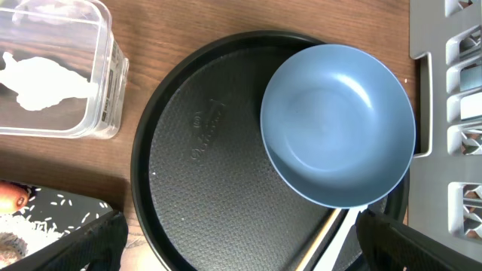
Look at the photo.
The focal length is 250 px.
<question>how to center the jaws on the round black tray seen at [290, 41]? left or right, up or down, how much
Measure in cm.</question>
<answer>right by 6.6 / up by 4.0</answer>
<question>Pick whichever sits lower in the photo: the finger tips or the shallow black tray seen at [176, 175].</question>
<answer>The finger tips</answer>
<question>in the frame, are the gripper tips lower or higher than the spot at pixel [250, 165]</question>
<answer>Lower</answer>
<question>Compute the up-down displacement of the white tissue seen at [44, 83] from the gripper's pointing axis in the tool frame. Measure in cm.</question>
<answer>up by 0.5</answer>
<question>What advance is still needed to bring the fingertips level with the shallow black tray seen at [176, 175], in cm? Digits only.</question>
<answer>18.3</answer>
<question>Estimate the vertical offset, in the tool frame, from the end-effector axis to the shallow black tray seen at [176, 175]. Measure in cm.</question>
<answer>down by 10.8</answer>
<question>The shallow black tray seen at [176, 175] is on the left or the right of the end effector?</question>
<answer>left</answer>
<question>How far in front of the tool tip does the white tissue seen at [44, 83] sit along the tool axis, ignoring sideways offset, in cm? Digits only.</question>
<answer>20.1</answer>
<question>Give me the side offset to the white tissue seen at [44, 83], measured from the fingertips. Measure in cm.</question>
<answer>left by 22.4</answer>
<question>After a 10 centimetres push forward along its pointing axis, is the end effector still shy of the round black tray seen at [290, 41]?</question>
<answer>Yes</answer>
